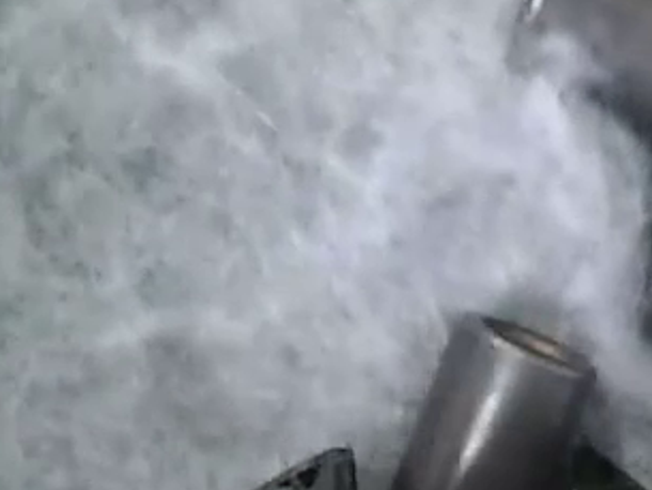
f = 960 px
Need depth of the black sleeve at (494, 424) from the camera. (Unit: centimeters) Depth: 10.9 cm.
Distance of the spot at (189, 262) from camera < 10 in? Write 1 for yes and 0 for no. 1
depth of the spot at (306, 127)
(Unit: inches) Somewhere near 5.0 in.
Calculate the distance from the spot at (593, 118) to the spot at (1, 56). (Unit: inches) Close to 3.0 in.
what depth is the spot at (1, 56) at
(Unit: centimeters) About 13.3 cm from the camera.
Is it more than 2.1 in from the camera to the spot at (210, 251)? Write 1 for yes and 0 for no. 1
